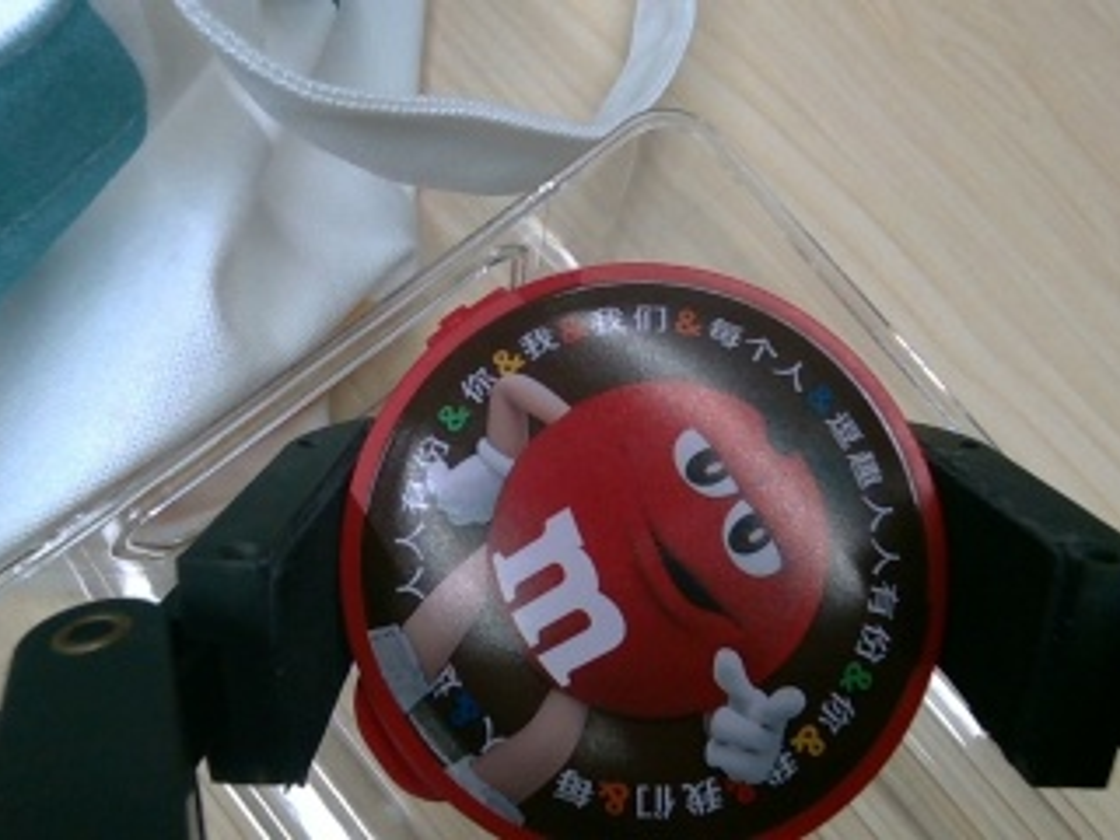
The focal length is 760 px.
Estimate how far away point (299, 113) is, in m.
0.122
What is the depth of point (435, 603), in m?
0.077
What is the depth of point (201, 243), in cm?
13.0
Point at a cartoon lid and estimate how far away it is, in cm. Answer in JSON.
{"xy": [642, 551], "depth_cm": 7.6}
